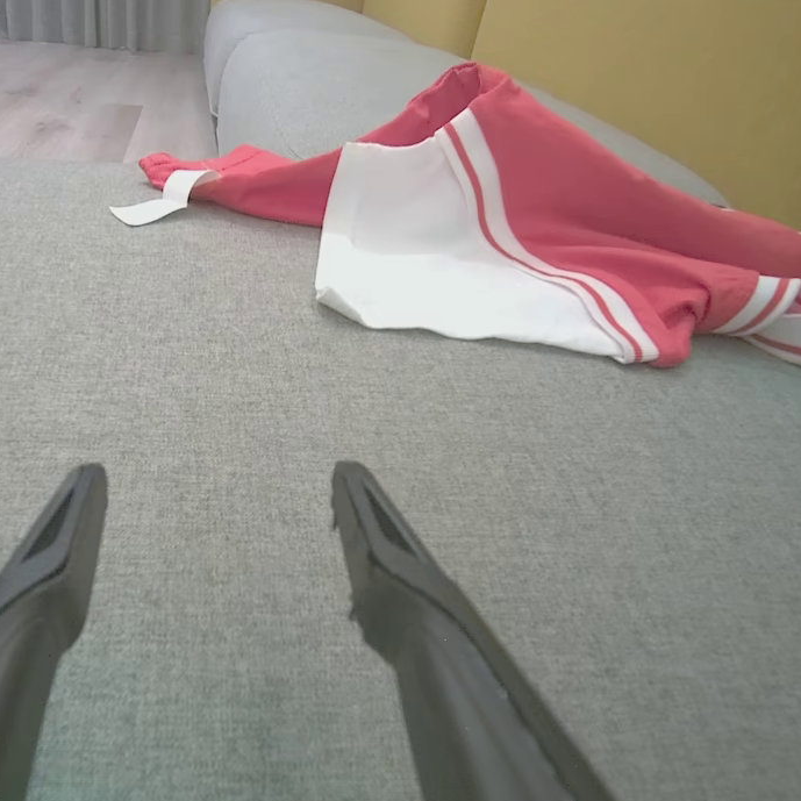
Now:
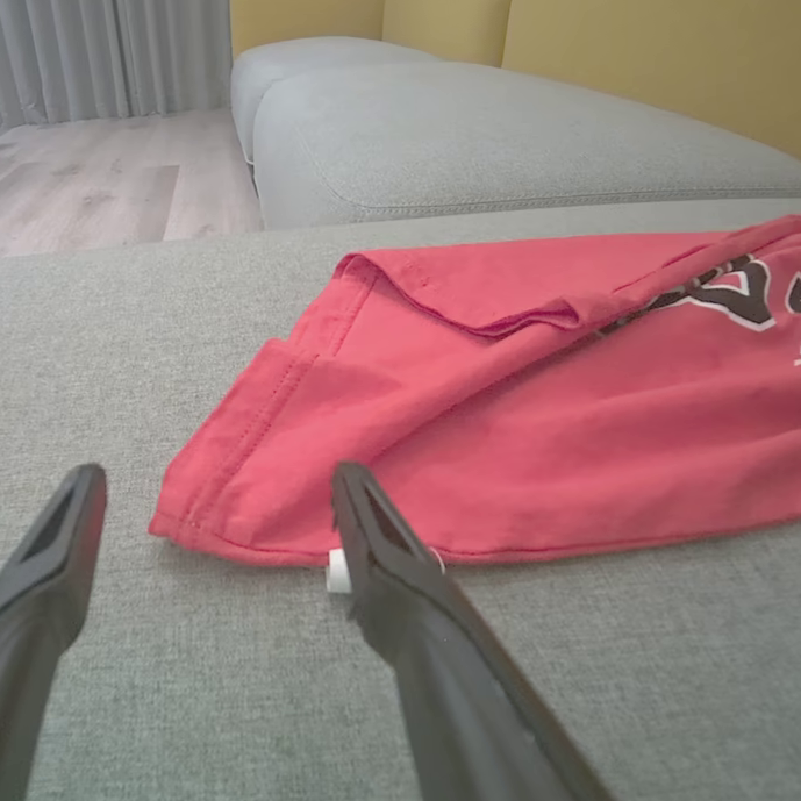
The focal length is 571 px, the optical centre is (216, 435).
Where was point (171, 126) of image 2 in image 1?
[139, 64]
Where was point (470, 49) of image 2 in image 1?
[443, 37]
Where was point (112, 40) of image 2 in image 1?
out of view
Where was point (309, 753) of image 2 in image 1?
[174, 605]
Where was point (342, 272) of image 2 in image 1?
moved
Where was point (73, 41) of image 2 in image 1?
out of view
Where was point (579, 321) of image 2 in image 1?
moved
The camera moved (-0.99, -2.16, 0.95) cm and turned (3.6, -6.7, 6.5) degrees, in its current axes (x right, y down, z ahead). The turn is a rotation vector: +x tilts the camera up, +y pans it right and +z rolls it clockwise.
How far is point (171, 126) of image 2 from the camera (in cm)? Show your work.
Match in image 1: (139, 64)
Lens distortion: small
With the camera's turn undone = (139, 64) rotated by (-3.6, 6.7, -6.5) degrees = (170, 124)
Parallax in y = 124 - 126 = -2 px, too small to triangulate
Depth by eye ≈ 291.4 cm
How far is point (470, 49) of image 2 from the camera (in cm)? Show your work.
Match in image 1: (443, 37)
Lens distortion: too large to triangulate
Depth by eye ≈ 148.9 cm
